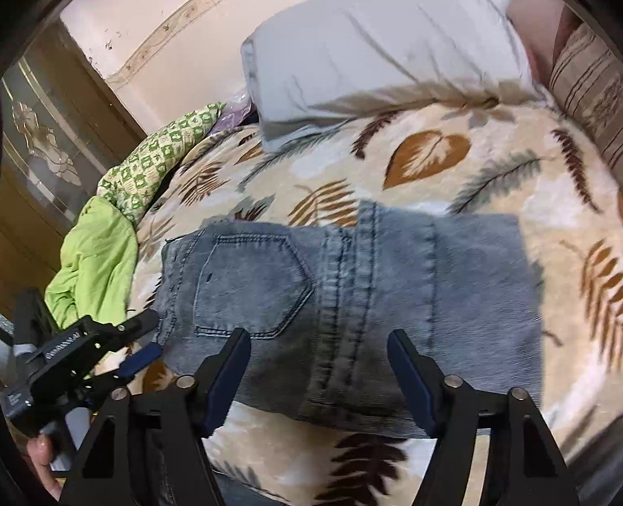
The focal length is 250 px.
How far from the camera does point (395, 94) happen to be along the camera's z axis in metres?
0.391

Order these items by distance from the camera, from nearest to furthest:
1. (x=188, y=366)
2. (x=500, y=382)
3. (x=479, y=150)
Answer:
(x=500, y=382)
(x=188, y=366)
(x=479, y=150)

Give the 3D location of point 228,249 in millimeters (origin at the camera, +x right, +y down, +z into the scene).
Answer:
(-96, -5, 274)

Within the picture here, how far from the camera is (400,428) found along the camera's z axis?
0.136 metres

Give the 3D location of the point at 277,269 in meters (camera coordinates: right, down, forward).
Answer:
(-0.033, 0.017, 0.243)

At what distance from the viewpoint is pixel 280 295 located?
0.230 meters

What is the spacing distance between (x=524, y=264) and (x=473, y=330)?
0.076 meters

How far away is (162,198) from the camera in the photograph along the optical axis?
61.7cm

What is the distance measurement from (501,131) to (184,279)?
54.9 cm

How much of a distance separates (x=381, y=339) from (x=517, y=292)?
120mm

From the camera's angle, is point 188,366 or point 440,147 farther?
point 440,147

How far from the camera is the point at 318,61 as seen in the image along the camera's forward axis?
40.3 cm

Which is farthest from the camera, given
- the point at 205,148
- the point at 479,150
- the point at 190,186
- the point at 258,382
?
the point at 205,148

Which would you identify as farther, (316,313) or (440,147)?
(440,147)

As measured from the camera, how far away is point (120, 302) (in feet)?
1.302

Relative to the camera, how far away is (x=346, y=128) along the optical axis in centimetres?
45.8

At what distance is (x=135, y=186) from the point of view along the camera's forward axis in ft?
1.857

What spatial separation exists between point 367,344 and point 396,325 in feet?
0.088

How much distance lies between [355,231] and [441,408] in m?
0.171

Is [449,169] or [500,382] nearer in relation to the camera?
[500,382]

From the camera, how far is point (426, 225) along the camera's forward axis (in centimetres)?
18.9

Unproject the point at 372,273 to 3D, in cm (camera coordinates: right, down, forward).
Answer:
(5.1, 1.7, 20.1)

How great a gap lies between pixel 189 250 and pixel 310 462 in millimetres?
283
